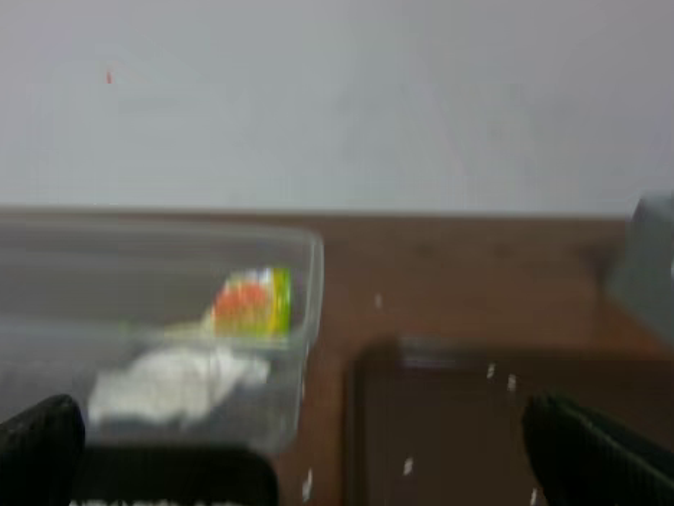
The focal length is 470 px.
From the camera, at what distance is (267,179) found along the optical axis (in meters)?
0.606

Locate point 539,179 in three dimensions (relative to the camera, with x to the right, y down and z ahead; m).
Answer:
(0.268, -0.098, 0.639)

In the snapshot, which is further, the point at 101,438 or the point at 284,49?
the point at 284,49

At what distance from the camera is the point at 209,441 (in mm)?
287

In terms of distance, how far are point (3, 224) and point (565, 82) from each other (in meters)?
0.615

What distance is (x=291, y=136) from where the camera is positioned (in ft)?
1.910

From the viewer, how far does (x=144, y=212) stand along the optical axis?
601mm

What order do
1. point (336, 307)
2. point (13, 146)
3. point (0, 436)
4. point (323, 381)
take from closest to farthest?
1. point (0, 436)
2. point (323, 381)
3. point (336, 307)
4. point (13, 146)

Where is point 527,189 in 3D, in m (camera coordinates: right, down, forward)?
(0.255, -0.085, 0.645)

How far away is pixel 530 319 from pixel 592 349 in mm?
56

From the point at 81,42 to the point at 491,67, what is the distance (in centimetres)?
47.7

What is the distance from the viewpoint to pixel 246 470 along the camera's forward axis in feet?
0.816

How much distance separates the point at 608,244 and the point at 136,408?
0.574 meters

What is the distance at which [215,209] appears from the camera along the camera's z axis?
617 mm

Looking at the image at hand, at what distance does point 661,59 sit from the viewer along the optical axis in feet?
1.904

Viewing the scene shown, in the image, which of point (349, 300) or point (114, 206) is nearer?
point (349, 300)

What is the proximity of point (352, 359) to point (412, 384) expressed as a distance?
0.051 meters

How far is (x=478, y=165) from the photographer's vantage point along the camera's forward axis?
623 mm

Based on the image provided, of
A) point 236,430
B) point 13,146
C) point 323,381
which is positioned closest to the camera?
point 236,430

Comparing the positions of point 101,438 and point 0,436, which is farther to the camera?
point 101,438

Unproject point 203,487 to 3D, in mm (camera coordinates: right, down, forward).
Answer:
(-74, 129, 253)

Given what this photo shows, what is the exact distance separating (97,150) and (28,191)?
114mm

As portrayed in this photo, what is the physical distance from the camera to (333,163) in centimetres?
60.3
